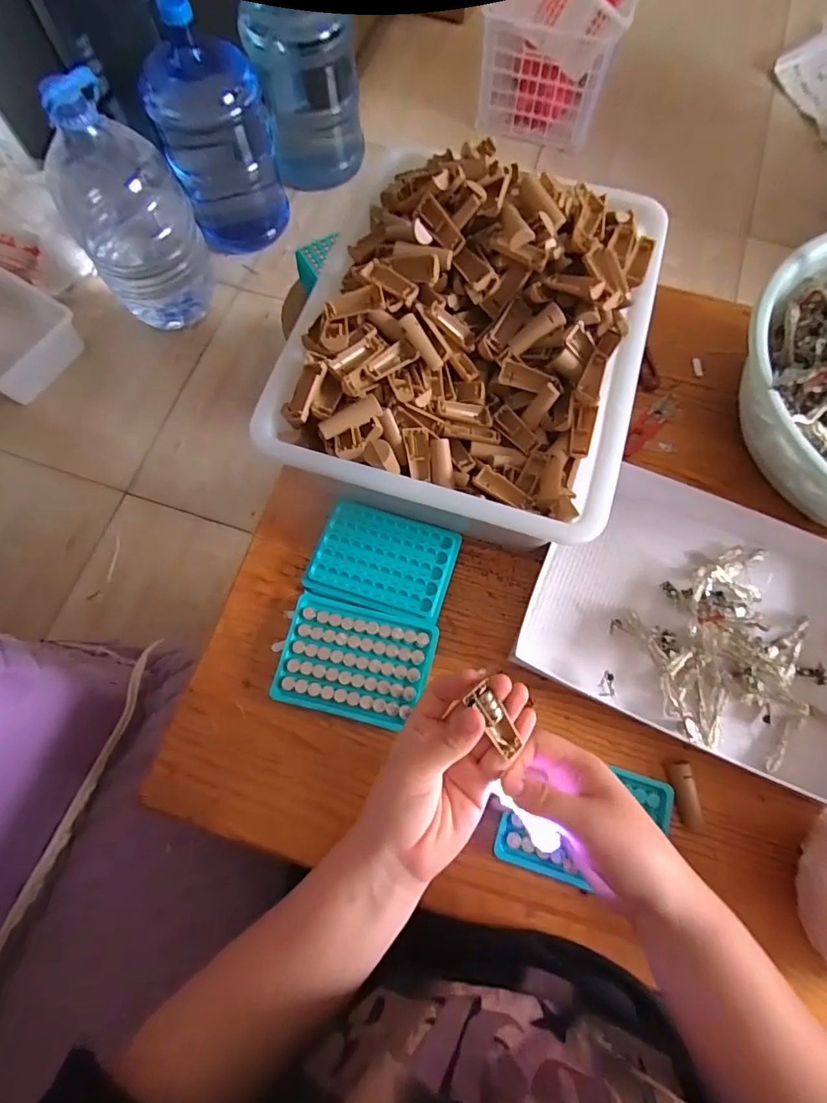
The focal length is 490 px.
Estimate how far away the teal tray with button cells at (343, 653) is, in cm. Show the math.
Opposite edges: (283, 643), (427, 682)
Physical span ≈ 13.2 cm
Span in pixels = sqrt((427 - 283)^2 + (682 - 643)^2) = 149 px
Distance from the camera = focal length * physical span / span in pixels = 490 * 13.2 / 149 = 43.4 cm
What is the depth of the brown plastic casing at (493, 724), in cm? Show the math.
Opposite edges: (473, 687), (515, 757)
Physical span ≈ 5.1 cm
Span in pixels = sqrt((515 - 473)^2 + (757 - 687)^2) = 82 px
Distance from the camera = focal length * physical span / span in pixels = 490 * 5.1 / 82 = 30.5 cm
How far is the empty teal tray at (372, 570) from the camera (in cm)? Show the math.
Opposite edges: (316, 544), (449, 584)
Physical span ≈ 13.1 cm
Span in pixels = sqrt((449 - 316)^2 + (584 - 544)^2) = 139 px
Distance from the camera = focal length * physical span / span in pixels = 490 * 13.1 / 139 = 46.2 cm
